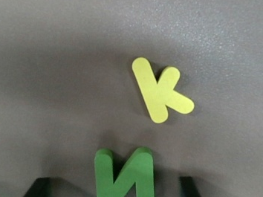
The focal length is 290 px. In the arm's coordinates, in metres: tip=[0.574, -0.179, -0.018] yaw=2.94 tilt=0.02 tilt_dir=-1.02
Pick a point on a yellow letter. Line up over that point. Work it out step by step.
Yellow letter: pixel (160, 90)
Where the gripper would land: (114, 186)
Gap right in the image ≈ 0.025 m
Gap up in the image ≈ 0.058 m
Image right, in the arm's axes = (cos(yaw), sin(yaw)) = (cos(2.94), sin(2.94)) = (-0.980, 0.200)
Image up, in the arm's axes = (-sin(yaw), cos(yaw)) = (-0.200, -0.980)
Move = gap right · image right + gap up · image up = 0.025 · (-0.980, 0.200) + 0.058 · (-0.200, -0.980) = (-0.036, -0.052) m
New position = tip + move = (0.574, -0.179) + (-0.036, -0.052) = (0.538, -0.231) m
Distance to move = √((-0.036)² + (-0.052)²) = 0.063 m
Lined up already (within 0.02 m)? 0.063 ≥ 0.02, so no
